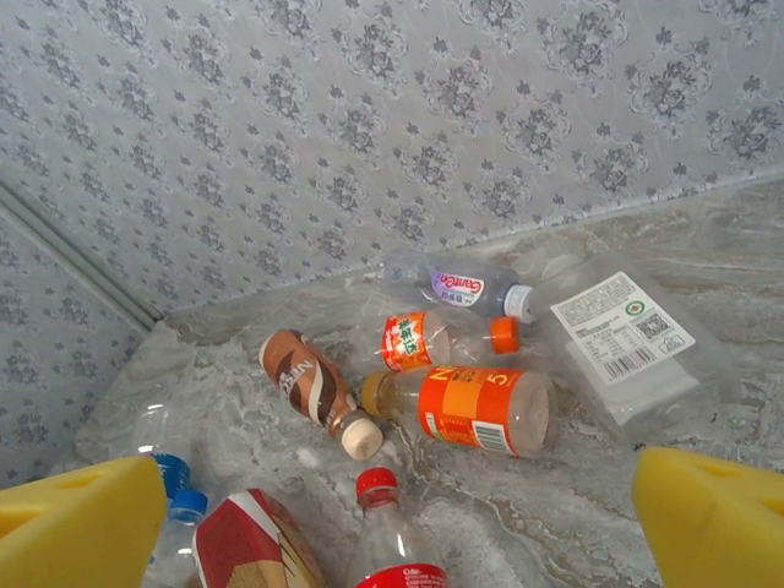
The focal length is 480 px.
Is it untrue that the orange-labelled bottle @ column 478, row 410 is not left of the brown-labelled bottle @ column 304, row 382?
No.
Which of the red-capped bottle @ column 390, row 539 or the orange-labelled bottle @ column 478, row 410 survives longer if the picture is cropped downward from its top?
The red-capped bottle.
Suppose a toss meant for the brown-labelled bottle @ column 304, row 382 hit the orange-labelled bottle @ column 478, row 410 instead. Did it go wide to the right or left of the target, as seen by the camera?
Right.
